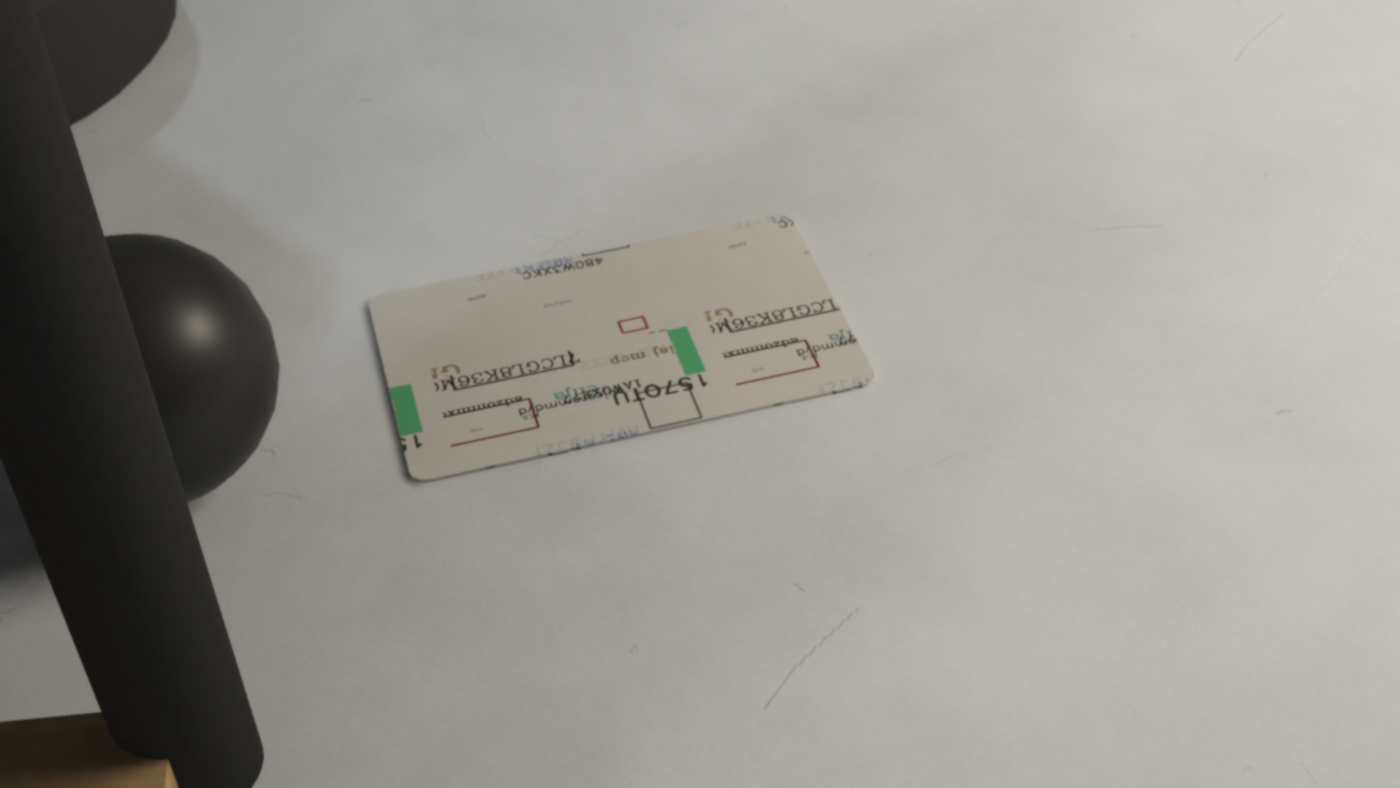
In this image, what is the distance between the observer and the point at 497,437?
1.086ft

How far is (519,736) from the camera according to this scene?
0.928 feet

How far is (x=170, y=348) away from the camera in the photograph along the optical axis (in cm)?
29.3

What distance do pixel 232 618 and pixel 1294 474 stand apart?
180 mm

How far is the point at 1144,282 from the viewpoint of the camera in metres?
0.36

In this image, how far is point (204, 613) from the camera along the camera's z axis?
254mm

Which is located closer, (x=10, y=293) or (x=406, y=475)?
(x=10, y=293)

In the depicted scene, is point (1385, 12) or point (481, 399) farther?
point (1385, 12)

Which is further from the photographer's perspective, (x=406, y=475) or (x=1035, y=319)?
(x=1035, y=319)

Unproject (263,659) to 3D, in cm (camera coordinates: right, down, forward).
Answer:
(-6.9, 4.2, 29.6)

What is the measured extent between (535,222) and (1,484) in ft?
0.38

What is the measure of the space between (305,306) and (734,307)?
8.3 cm

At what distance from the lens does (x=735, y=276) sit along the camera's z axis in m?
0.36

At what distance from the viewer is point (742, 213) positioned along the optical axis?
1.245 ft

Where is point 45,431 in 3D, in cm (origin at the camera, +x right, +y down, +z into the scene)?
(-7.8, 0.4, 22.1)

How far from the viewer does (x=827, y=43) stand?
42.7 centimetres

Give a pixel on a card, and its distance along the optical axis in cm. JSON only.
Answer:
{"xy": [610, 346], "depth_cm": 34.9}

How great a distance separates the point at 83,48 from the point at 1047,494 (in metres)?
0.23
